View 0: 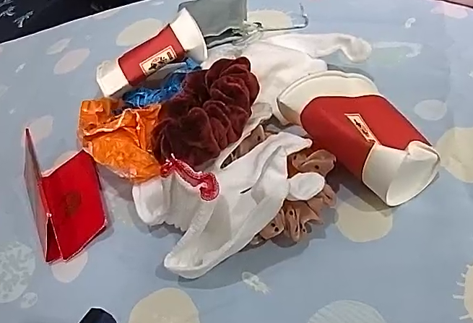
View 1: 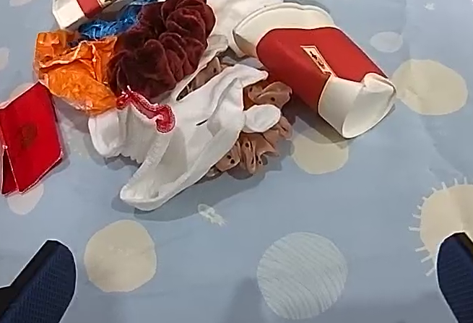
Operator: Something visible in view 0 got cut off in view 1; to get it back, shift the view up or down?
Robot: Up
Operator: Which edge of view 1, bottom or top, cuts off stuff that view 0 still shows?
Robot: Top
